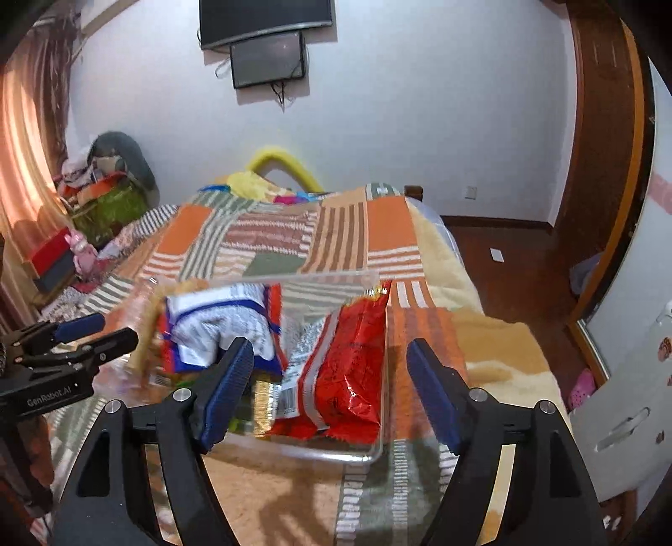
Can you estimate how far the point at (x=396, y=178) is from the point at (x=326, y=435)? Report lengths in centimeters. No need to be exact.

155

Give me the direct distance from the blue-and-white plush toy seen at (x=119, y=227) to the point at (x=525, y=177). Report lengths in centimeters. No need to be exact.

not in view

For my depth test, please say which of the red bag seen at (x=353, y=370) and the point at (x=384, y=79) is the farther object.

point at (x=384, y=79)

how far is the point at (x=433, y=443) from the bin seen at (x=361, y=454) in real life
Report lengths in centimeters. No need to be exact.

8

